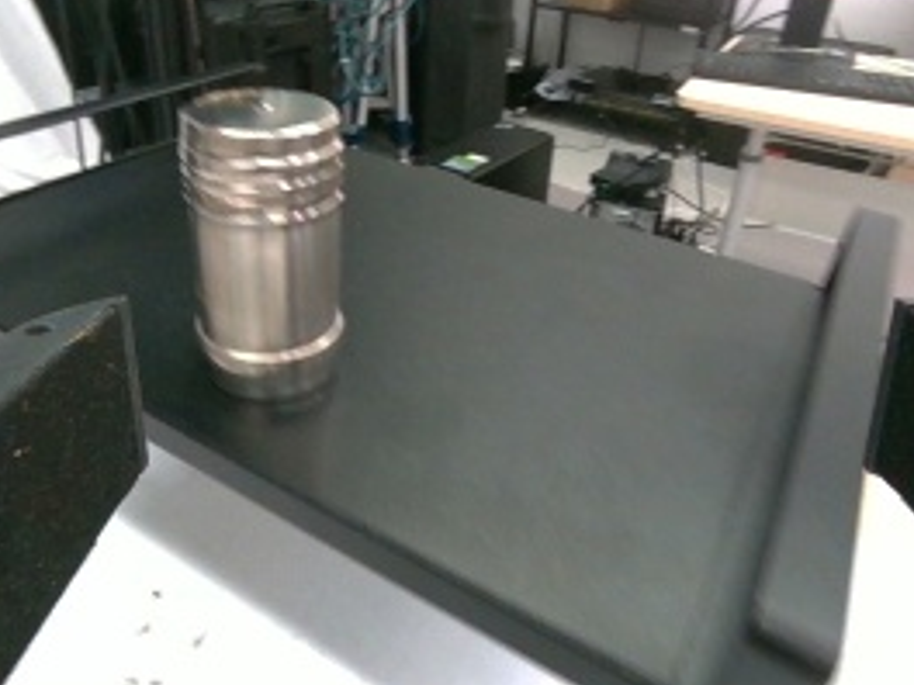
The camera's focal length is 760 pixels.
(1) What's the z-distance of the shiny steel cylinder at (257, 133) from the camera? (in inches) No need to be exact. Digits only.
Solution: 7
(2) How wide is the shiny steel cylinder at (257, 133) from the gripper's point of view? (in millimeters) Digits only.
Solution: 37
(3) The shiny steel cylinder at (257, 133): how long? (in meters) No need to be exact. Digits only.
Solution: 0.09
